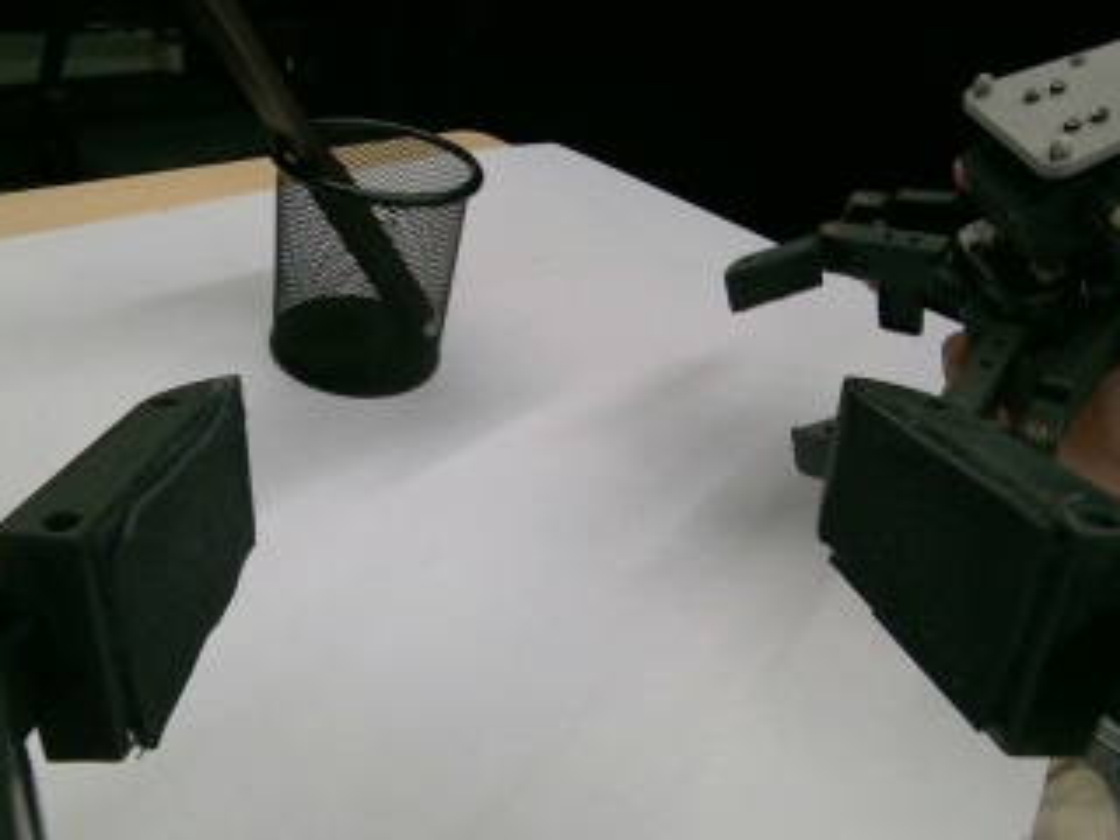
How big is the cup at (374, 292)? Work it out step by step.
Real size ≈ 12.5 cm
Edges: (373, 394), (378, 125)
Apparent size = √((378 − 373)² + (394 − 125)²) = 269 px
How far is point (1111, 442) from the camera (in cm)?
28.2
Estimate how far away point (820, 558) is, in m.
0.32
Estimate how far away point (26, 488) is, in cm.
26.9
